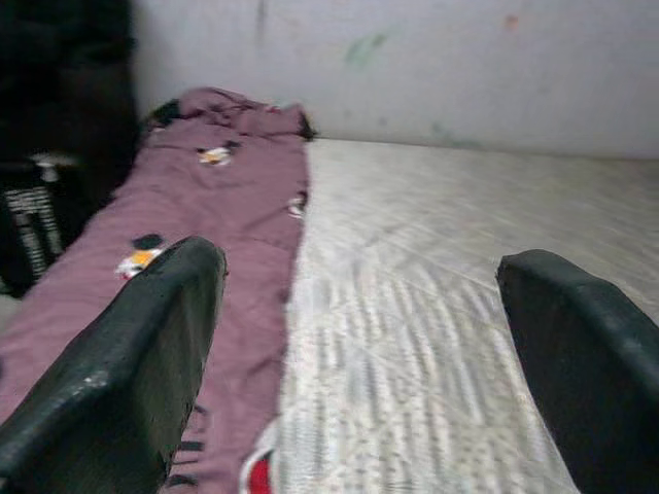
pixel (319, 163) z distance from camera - 121 centimeters
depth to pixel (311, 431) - 51 centimeters
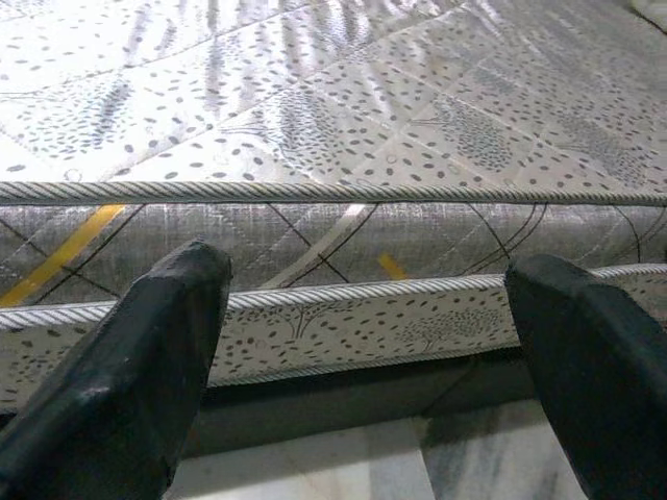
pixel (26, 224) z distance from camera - 22 centimeters
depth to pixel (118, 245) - 24 centimeters
